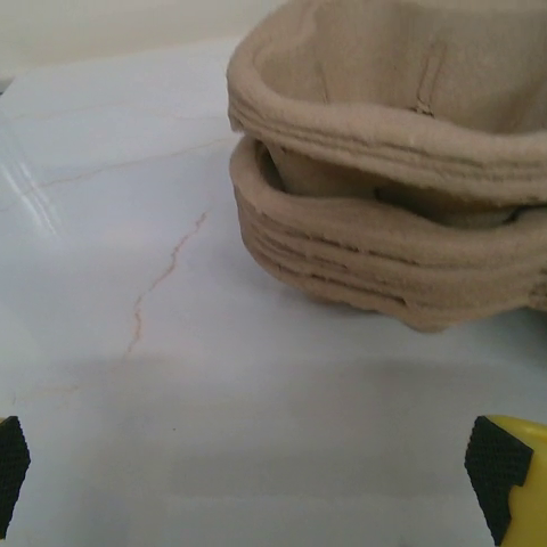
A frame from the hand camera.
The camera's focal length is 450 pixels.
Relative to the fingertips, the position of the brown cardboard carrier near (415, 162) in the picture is higher.
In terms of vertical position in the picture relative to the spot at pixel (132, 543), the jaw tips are further up.
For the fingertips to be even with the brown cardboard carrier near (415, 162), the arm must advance 30 mm.
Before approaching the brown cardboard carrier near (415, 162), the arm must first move 38 mm right and 51 mm up.
